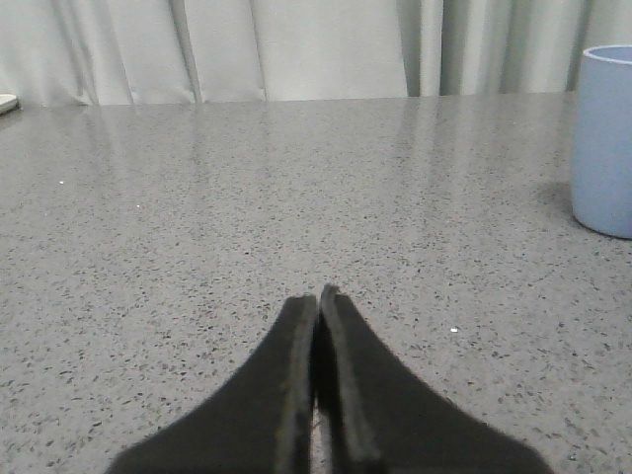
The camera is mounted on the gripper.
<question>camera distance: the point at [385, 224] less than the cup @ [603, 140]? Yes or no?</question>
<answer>no</answer>
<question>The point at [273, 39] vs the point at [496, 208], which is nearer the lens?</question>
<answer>the point at [496, 208]</answer>
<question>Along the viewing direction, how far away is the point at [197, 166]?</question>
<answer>~44.4 centimeters</answer>
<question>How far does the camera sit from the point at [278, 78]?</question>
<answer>~66.6 centimeters</answer>
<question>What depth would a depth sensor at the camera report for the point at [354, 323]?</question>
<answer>~10.0 centimeters</answer>
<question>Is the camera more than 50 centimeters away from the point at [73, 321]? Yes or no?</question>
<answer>no</answer>
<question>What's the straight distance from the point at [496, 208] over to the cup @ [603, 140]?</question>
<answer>~8.4 centimeters</answer>
